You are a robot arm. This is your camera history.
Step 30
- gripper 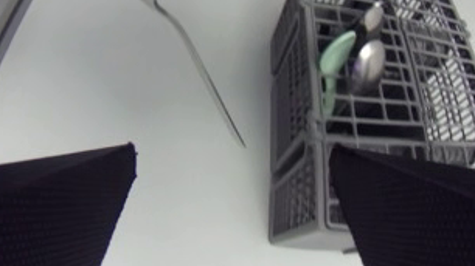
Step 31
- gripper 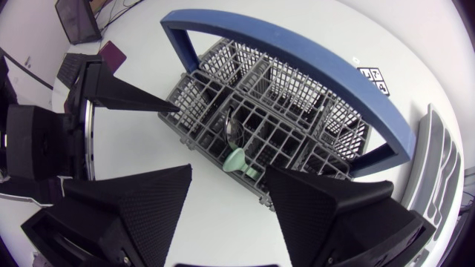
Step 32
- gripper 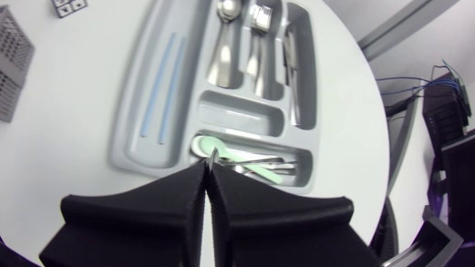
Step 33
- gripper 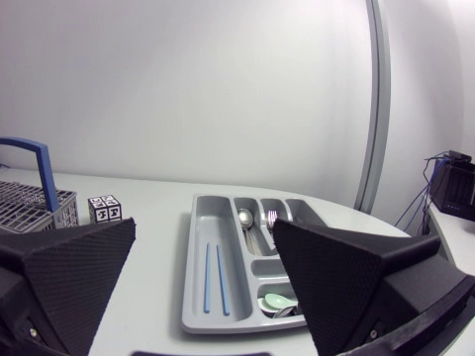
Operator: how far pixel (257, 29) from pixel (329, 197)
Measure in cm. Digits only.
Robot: 73.0
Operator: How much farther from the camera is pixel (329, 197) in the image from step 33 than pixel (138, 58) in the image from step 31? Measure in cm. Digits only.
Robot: 51.7
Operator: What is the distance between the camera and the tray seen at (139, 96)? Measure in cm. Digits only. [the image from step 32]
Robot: 25.4
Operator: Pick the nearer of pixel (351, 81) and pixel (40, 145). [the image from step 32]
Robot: pixel (40, 145)
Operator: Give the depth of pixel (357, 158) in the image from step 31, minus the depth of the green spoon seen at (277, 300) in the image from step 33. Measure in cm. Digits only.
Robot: -14.6
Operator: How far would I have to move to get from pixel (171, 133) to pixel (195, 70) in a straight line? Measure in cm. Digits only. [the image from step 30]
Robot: 6.8
